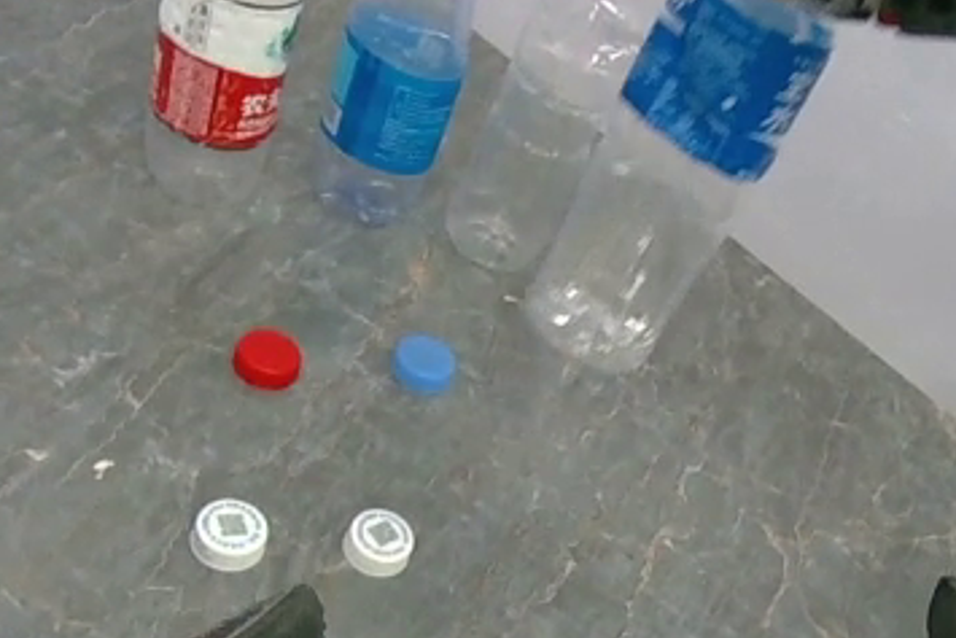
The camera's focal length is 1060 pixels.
### Judging by the image, how wide do you think the white cap near x=230, y=531 is?
approx. 3.0 centimetres

### Compare the depth of the red cap near x=265, y=356 and the white cap near x=230, y=531; which is closer to the camera?
the white cap

### Would you say the blue Pocari Sweat label near x=733, y=60 or the blue-labelled bottle near x=397, y=79 is farther from the camera?
the blue-labelled bottle

### Depth of the blue cap near x=426, y=362 from the viewer?
approx. 56.4 centimetres

